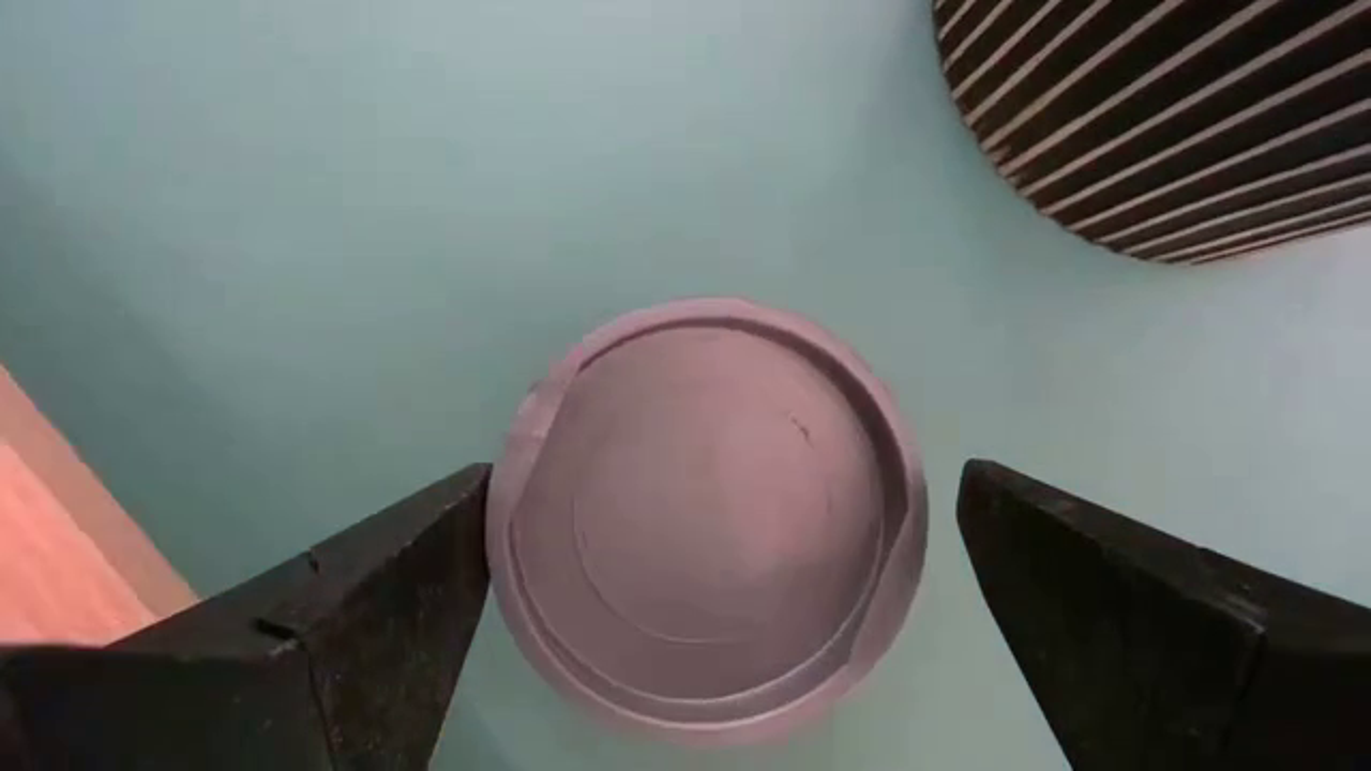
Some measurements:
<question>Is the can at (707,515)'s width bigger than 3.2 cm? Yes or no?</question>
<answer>yes</answer>
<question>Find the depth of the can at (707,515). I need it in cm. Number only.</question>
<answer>10.6</answer>
